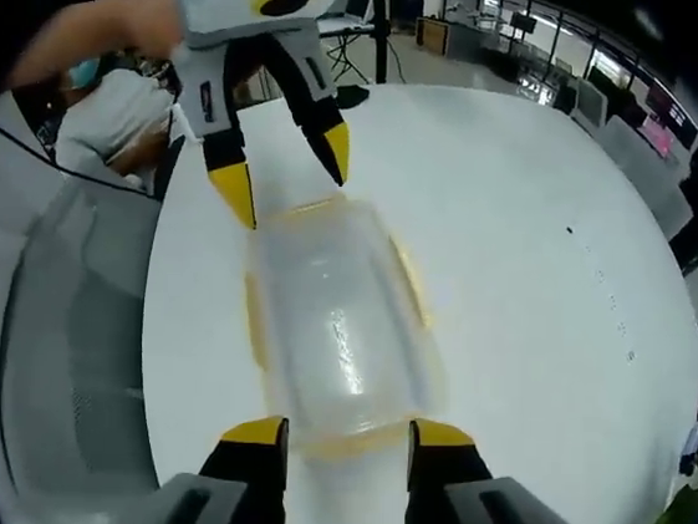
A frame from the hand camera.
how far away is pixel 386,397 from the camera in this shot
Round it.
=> 20 cm or so.
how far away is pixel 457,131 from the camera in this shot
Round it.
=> 41 cm or so.
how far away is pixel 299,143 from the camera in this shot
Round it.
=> 39 cm or so.
